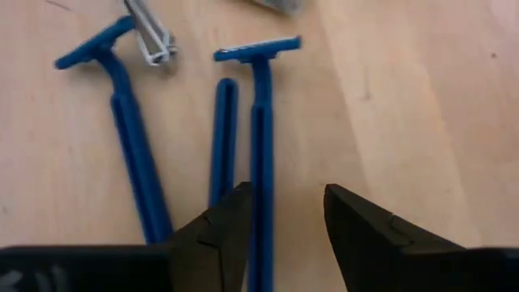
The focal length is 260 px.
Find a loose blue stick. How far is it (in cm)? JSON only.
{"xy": [225, 139], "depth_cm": 12.1}
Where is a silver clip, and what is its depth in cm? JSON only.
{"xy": [150, 32], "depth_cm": 12.4}
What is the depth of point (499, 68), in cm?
13.9
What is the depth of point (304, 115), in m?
0.129
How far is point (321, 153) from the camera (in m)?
0.126
